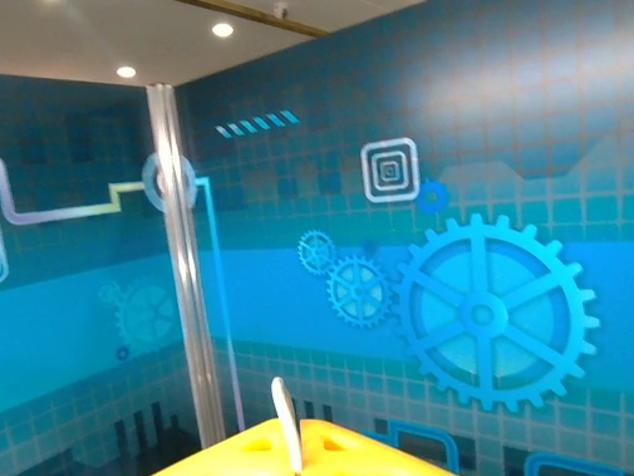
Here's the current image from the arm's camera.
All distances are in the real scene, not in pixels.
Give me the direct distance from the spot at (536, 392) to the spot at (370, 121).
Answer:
45.6 centimeters
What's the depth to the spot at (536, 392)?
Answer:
68.0 centimeters
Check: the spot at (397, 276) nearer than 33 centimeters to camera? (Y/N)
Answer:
N
